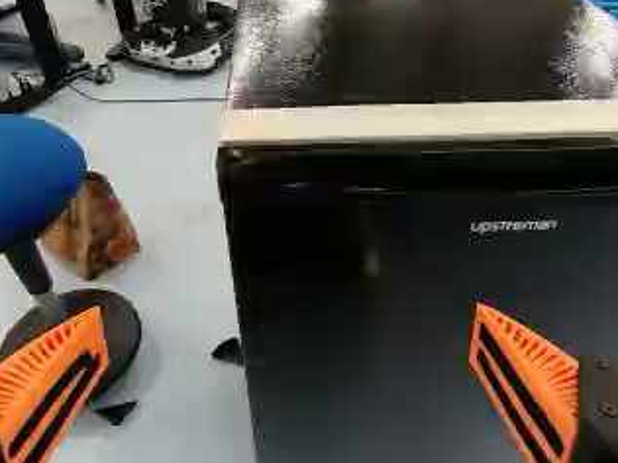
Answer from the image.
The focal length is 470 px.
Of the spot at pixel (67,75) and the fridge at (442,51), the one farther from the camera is the spot at pixel (67,75).
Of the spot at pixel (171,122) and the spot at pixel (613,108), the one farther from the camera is the spot at pixel (171,122).
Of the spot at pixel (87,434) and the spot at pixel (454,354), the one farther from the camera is the spot at pixel (87,434).
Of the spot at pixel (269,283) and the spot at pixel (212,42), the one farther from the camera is the spot at pixel (212,42).
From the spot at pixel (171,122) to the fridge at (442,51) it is 1608 mm.
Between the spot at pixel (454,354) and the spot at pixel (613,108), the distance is 276 mm.
